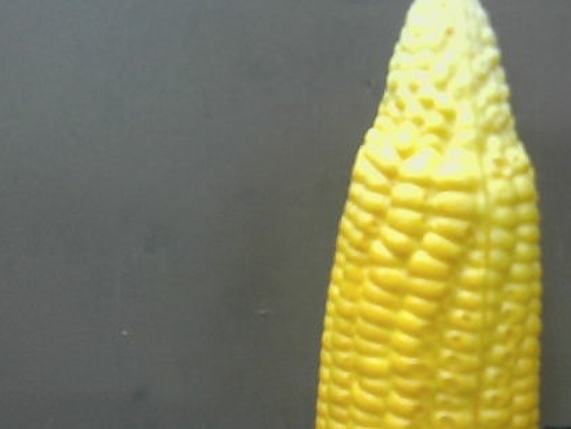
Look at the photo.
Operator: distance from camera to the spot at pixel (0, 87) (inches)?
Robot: about 6.6 inches
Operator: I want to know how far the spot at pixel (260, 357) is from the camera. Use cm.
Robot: about 17.1 centimeters
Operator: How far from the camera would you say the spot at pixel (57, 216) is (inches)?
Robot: about 6.8 inches
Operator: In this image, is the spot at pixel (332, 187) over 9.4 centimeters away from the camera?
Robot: yes
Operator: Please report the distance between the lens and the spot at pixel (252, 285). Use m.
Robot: about 0.167 meters
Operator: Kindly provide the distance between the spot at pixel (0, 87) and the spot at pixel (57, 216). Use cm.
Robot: about 3.5 centimeters
